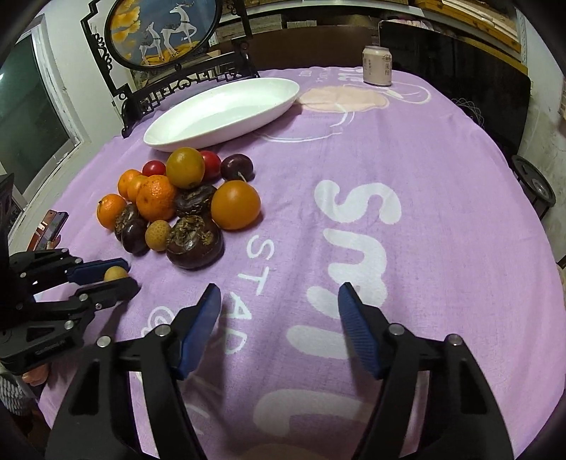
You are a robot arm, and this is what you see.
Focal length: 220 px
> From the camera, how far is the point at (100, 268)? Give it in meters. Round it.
0.14 meters
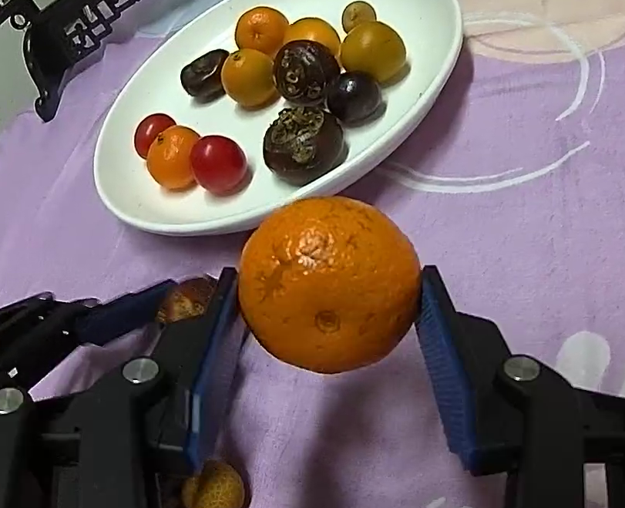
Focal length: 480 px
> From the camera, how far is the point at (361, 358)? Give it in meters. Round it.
0.11 meters
